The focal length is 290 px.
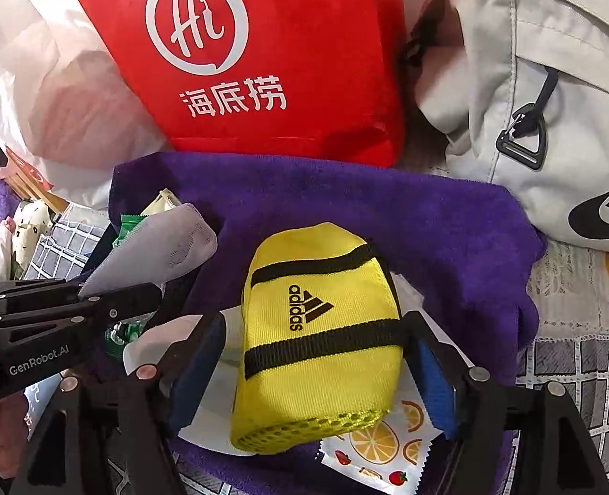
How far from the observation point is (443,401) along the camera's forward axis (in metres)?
0.071

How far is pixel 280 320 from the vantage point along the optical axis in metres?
0.114

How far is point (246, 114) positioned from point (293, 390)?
0.186 metres

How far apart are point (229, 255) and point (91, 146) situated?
0.649ft

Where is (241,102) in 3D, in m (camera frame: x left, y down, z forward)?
(0.046, -0.104, 0.189)

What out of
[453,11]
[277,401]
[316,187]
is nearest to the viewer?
[277,401]

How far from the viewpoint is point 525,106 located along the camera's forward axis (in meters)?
0.117

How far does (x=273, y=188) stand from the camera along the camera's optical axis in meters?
0.232

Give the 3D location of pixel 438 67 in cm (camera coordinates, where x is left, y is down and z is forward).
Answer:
(-9.1, -12.2, 15.5)

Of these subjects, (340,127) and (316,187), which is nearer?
(340,127)

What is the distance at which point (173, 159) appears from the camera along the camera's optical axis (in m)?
0.265

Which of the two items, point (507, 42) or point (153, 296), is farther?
point (153, 296)

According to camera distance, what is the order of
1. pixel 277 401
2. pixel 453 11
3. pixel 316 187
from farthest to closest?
pixel 316 187, pixel 453 11, pixel 277 401

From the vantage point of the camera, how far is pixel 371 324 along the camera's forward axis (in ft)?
0.346

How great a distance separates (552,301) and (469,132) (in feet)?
0.425

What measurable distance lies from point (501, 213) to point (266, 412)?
0.537 feet

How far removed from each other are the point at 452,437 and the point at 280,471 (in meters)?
0.107

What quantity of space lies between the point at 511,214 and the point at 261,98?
17.9cm

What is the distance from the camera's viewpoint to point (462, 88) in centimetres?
14.5

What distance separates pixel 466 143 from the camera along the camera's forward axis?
0.562ft

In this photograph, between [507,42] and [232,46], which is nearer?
[507,42]

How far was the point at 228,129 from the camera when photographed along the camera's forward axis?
21.8cm

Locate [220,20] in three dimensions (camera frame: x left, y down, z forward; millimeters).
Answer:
(53, -136, 131)
